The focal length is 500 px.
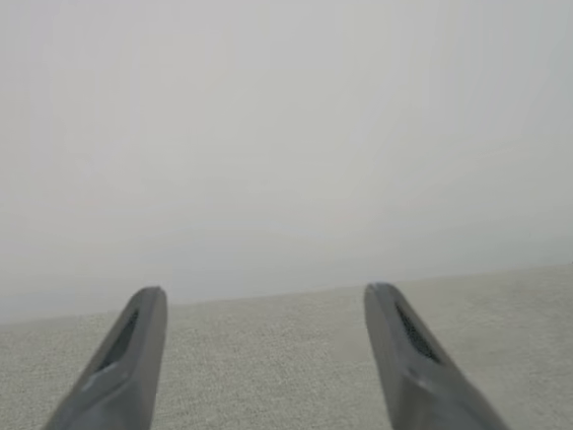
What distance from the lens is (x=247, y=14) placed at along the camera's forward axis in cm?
43.2

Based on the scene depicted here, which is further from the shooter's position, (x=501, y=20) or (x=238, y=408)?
(x=501, y=20)

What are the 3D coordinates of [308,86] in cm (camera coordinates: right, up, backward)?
(2.1, 12.3, -48.3)

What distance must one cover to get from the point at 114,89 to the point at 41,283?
195 mm

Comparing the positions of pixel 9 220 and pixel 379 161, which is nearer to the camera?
pixel 9 220

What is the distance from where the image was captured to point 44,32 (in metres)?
0.378

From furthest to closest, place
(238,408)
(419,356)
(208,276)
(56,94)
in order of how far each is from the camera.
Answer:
1. (208,276)
2. (56,94)
3. (238,408)
4. (419,356)

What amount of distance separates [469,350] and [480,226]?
361 mm

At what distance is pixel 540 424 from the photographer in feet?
0.859

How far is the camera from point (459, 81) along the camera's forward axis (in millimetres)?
547

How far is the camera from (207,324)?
341 mm

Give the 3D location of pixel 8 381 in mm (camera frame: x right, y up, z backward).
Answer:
(-168, -101, -290)

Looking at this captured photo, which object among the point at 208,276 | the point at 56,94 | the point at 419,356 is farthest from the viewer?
the point at 208,276

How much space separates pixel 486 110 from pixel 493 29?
0.087 metres

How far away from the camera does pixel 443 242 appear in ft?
2.071

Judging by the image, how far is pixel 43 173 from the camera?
0.422 metres

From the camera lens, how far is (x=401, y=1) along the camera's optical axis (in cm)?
48.3

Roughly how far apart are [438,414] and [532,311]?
12.86 inches

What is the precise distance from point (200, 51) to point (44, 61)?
0.415 ft

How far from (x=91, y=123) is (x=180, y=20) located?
114mm

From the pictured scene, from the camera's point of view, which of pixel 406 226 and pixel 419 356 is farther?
pixel 406 226

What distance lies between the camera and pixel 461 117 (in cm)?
56.6

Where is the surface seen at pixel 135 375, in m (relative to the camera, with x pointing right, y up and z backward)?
(-0.024, -0.026, -0.078)
